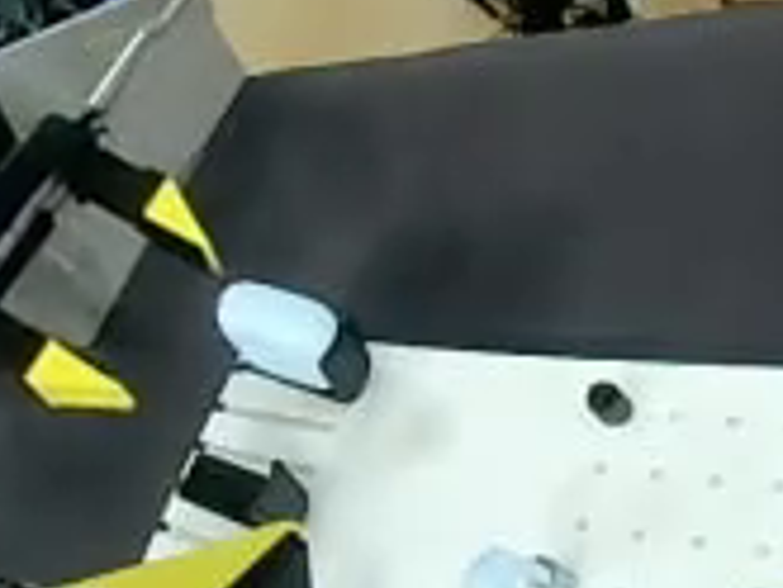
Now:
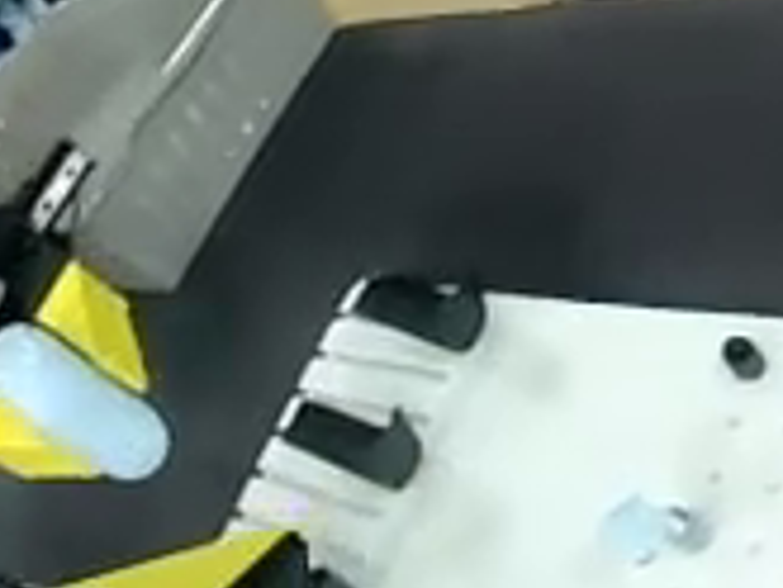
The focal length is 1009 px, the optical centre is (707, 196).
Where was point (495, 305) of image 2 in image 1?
[379, 356]
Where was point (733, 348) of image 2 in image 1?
[598, 394]
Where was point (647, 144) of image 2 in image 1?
[527, 188]
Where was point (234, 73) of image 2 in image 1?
[142, 128]
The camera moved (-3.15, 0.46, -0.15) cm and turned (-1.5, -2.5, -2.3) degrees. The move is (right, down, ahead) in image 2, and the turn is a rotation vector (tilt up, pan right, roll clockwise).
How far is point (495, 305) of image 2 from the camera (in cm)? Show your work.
Same point in image 1: (379, 356)
Lens distortion: too large to triangulate
Estimated depth: about 38.5 cm
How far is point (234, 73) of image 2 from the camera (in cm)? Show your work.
Same point in image 1: (142, 128)
Lens distortion: too large to triangulate
Estimated depth: about 53.4 cm
